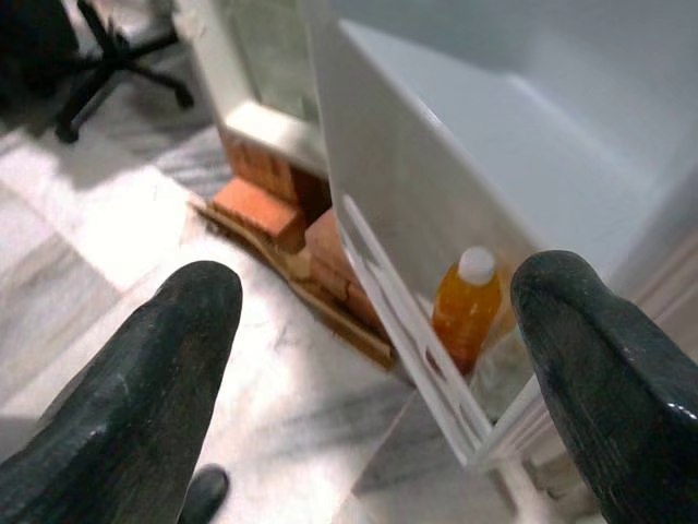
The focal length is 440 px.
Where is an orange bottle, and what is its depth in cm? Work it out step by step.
Pixel: (466, 306)
Opposite edges: (437, 295), (492, 318)
Size in the image = √((492 - 437)² + (318 - 295)²) = 60 px
Real size ≈ 5.4 cm
Distance = focal length · real size / size in the image = 440 · 5.4 / 60 = 39.6 cm
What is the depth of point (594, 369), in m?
0.071
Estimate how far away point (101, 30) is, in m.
1.284
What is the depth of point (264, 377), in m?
0.835
